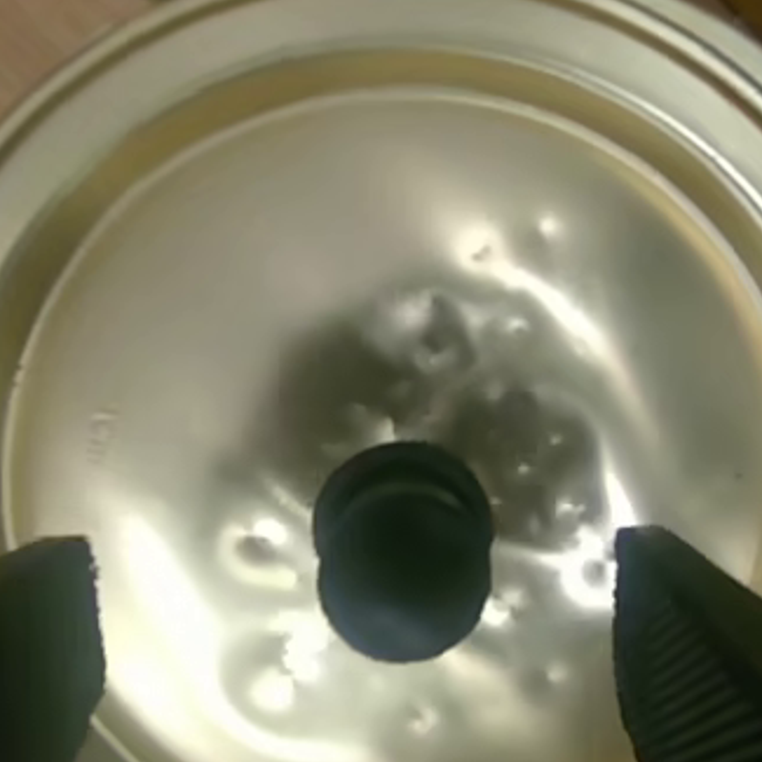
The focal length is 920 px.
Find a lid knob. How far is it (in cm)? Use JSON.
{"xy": [404, 531], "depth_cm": 12.2}
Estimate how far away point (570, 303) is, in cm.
14.5
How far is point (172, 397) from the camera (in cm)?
14.8
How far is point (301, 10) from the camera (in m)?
0.13
